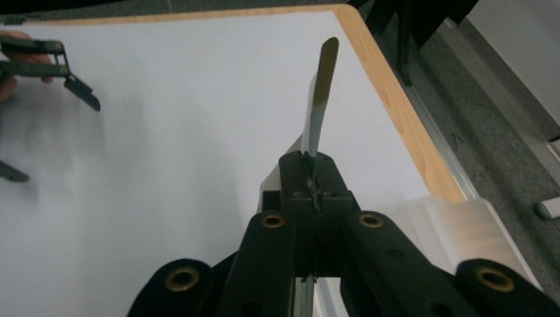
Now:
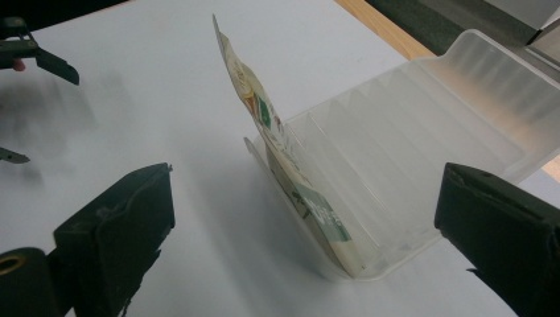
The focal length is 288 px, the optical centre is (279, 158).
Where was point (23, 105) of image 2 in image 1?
[42, 106]
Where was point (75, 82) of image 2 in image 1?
[97, 109]
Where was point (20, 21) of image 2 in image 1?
[59, 45]
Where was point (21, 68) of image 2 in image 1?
[48, 81]
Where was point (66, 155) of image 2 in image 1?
[68, 176]
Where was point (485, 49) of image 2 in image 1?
[489, 224]
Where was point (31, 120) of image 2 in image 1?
[45, 126]
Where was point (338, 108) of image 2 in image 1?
hidden
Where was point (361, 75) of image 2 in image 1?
[371, 178]
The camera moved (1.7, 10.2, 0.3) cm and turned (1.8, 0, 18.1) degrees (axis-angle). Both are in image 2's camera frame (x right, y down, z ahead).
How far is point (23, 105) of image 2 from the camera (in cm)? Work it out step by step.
In image 1: (42, 106)
Lens distortion: small
Corrected for the turn = (42, 106) rotated by (-1.8, 0, -18.1) degrees = (39, 191)
Disparity in y = 191 - 105 = 86 px
Pixels from centre = 191 - 158 = 33 px
Depth = (focal length × move down - pixels from centre × move ahead) / disparity = (288 × 10.2 - 33 × 0.3) / 86 = (2937.6 - 9.9) / 86 = 2927.7 / 86 = 34.0 cm
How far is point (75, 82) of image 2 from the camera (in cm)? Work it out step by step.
In image 1: (97, 109)
Lens distortion: small
Corrected for the turn = (97, 109) rotated by (-1.8, 0, -18.1) degrees = (93, 177)
Disparity in y = 177 - 82 = 95 px
Pixels from centre = 177 - 158 = 19 px
Depth = (focal length × move down - pixels from centre × move ahead) / disparity = (288 × 10.2 - 19 × 0.3) / 95 = (2937.6 - 5.7) / 95 = 2931.9 / 95 = 30.9 cm
